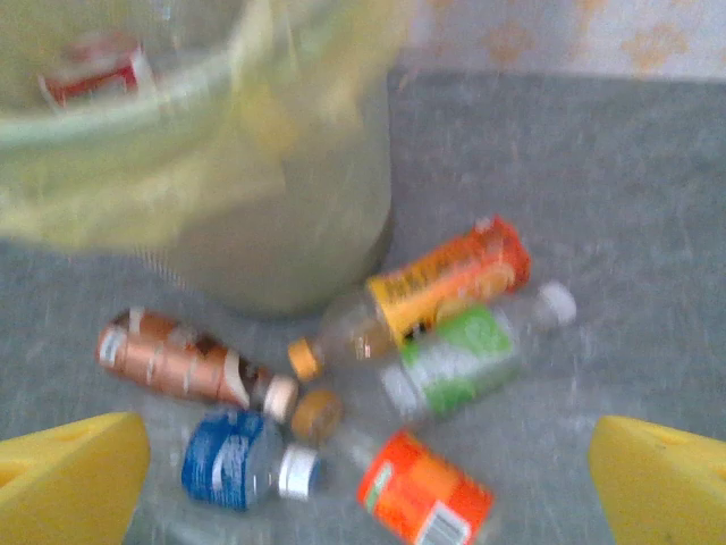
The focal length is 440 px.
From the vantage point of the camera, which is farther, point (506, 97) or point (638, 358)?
point (506, 97)

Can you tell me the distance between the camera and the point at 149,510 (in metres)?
0.355

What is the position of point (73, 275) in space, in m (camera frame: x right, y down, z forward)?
(-0.312, 0.007, 0.466)

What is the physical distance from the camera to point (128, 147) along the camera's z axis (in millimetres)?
169

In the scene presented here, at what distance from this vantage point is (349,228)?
31.3cm

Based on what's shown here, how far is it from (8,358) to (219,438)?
28.1cm

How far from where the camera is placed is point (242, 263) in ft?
0.935

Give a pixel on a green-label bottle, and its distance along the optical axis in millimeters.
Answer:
(454, 358), 316 millimeters

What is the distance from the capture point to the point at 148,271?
0.454m

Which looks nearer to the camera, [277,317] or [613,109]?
[277,317]

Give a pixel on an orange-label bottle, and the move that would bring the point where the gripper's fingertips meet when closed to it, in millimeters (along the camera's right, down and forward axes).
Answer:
[454,278], offset (66, -28, 249)

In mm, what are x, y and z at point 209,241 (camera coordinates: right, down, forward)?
(-88, -15, 245)

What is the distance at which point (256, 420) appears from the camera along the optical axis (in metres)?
0.330

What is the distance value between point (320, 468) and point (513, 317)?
0.629 feet

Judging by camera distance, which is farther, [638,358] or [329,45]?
[638,358]

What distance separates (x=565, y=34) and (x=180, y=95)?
435 mm

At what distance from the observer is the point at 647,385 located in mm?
344

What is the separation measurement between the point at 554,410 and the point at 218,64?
1.084 feet

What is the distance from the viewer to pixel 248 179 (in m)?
0.198
